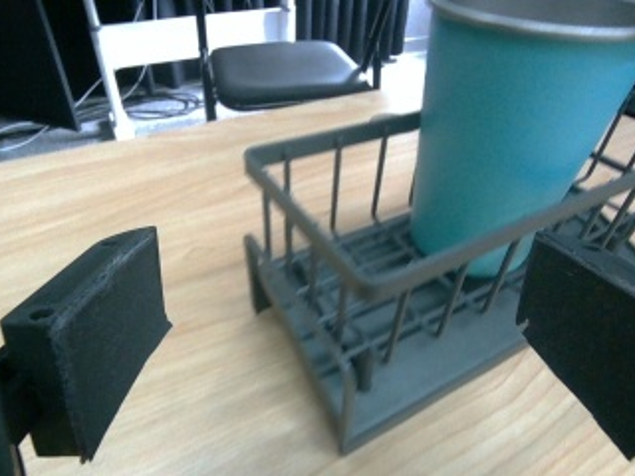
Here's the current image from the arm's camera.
Input: what is distance of the spot at pixel (x=268, y=308) to the camera
Output: 247 millimeters.
Input: what is distance of the cup at (x=516, y=129) to the camera
Output: 154 millimeters.
Input: what is distance of the spot at pixel (x=159, y=151) to the camera
Output: 386 millimeters.
Input: what is distance of the spot at pixel (x=26, y=139) to the camera
Output: 1650 millimeters.
Input: what is distance of the spot at pixel (x=630, y=352) to the camera
Output: 70 millimeters.
Input: what is distance of the spot at pixel (x=300, y=334) to the camera
Output: 197 millimeters.
